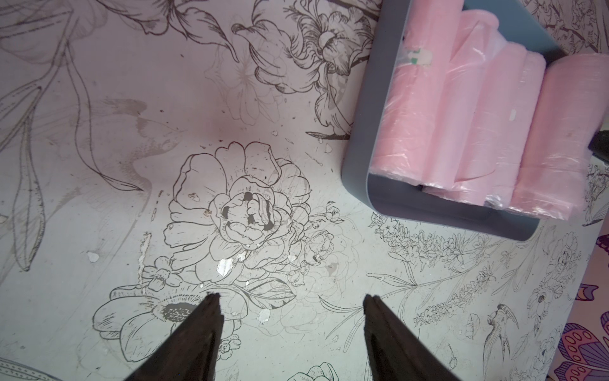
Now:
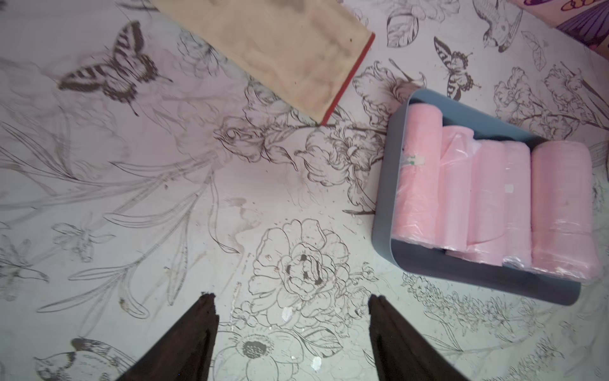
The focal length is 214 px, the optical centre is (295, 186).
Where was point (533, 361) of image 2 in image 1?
[473, 286]
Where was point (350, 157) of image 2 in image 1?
[323, 50]
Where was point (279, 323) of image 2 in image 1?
[215, 279]
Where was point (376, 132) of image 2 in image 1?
[364, 14]
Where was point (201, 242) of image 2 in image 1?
[67, 173]
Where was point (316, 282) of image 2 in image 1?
[265, 227]
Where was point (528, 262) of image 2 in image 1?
[508, 201]
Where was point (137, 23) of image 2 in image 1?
out of view
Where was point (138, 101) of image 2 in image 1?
out of view
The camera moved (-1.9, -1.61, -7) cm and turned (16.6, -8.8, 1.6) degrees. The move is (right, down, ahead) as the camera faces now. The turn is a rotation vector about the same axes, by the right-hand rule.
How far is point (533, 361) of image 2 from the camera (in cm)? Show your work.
Same point in image 1: (473, 286)
Lens distortion: small, but non-square pixels can throw off triangulation
Depth by eye ≈ 27.9 cm
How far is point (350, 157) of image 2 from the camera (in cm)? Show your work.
Same point in image 1: (323, 50)
Lens distortion: small, but non-square pixels can throw off triangulation
Depth by eye ≈ 24.9 cm
